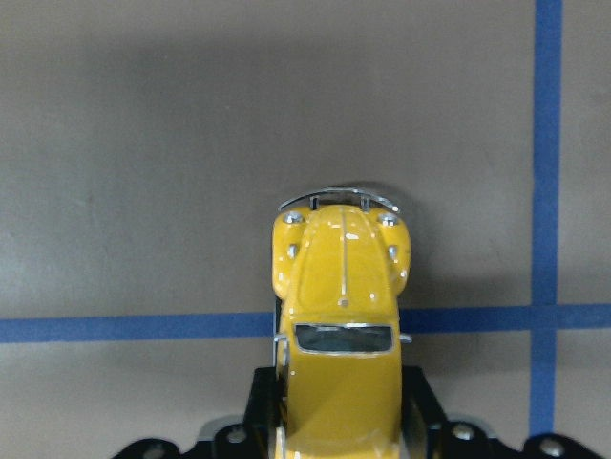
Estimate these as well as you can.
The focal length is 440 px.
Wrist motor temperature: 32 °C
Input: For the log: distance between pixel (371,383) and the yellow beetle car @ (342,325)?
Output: 19 millimetres.
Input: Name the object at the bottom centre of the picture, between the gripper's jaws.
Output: A yellow toy car
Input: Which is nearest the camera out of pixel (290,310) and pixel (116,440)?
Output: Pixel (290,310).
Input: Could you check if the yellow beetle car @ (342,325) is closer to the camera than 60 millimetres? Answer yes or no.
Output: No.
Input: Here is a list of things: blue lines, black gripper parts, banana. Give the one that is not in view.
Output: Banana
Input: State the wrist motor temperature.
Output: 32 °C
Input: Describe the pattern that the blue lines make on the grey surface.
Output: Straight lines that cross
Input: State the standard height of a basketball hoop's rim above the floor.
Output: 10 feet (about 3.05 m)
